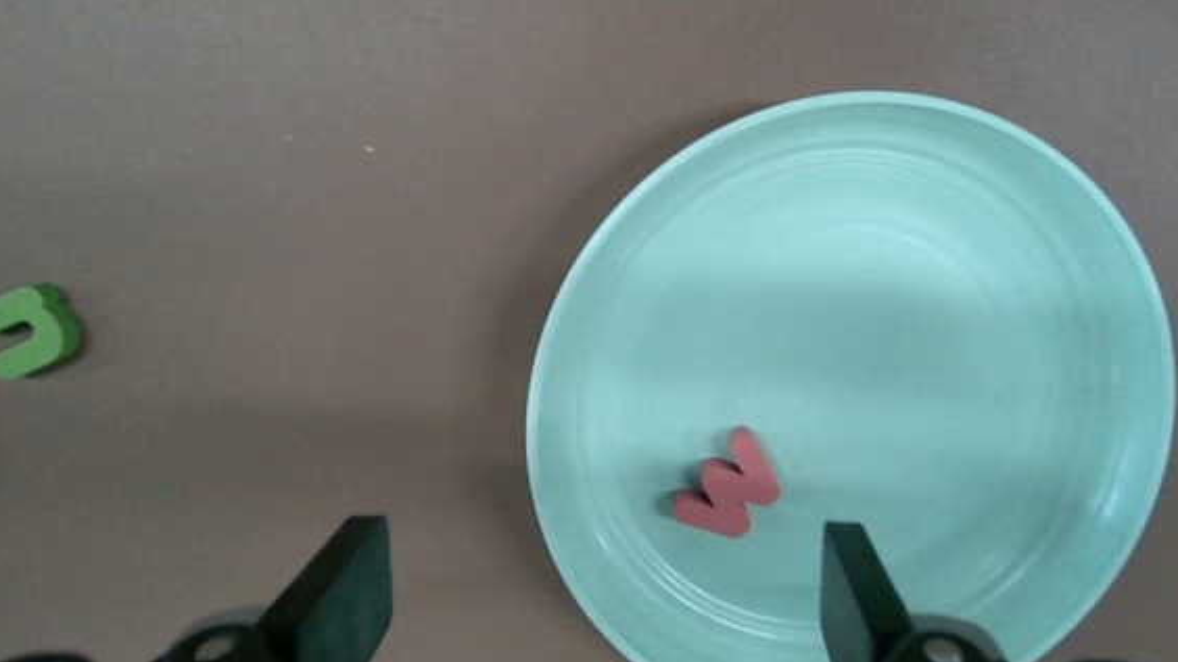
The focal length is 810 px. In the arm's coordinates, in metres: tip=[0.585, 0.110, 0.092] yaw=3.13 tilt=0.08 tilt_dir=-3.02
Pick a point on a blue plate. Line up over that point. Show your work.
Blue plate: pixel (880, 280)
Spot straight below the gripper: (605, 415)
Offset right in the picture ≈ 0.088 m
Offset up in the picture ≈ 0.040 m
Picture right, in the arm's axes = (cos(yaw), sin(yaw)) = (cos(3.13), sin(3.13)) = (-1.000, 0.012)
Picture up, in the arm's axes = (-sin(yaw), cos(yaw)) = (-0.012, -1.000)
Move = offset right × picture right + offset up × picture up = 0.088 × (-1.000, 0.012) + 0.040 × (-0.012, -1.000) = (-0.088, -0.039) m
Goal = tip + move = (0.585, 0.110) + (-0.088, -0.039) = (0.497, 0.071) m
Length of the move = √((-0.088)² + (-0.039)²) = 0.096 m
Lined up already (within 0.02 m)? 0.096 ≥ 0.02, so no
